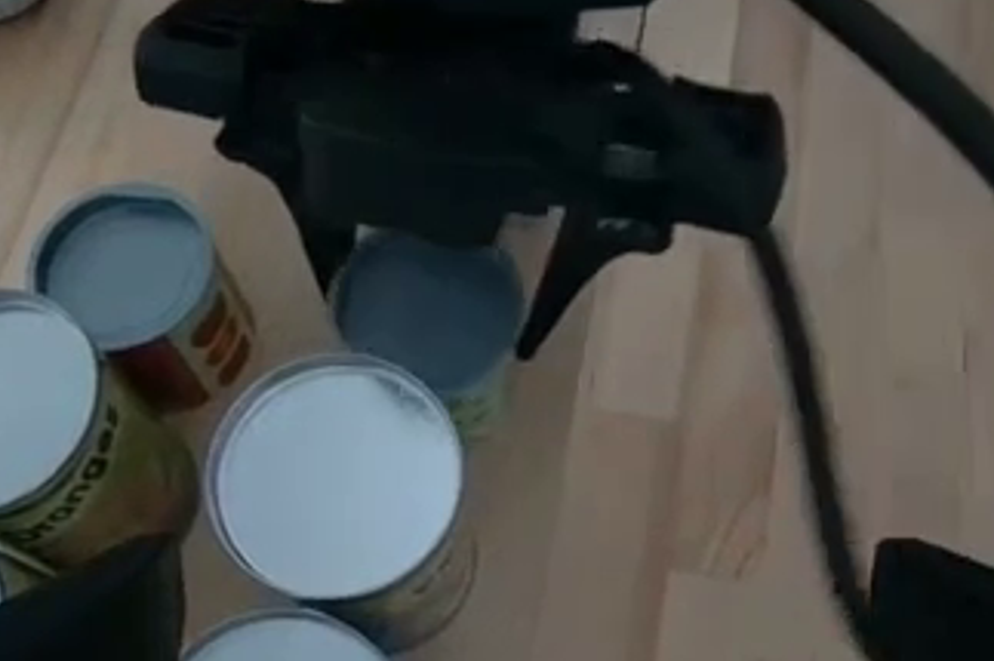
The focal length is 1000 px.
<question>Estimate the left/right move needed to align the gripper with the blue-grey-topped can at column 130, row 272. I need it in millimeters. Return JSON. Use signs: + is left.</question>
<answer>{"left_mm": 122}</answer>
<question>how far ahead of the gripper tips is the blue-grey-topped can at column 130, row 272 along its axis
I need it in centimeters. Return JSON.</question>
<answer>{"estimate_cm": 23.9}</answer>
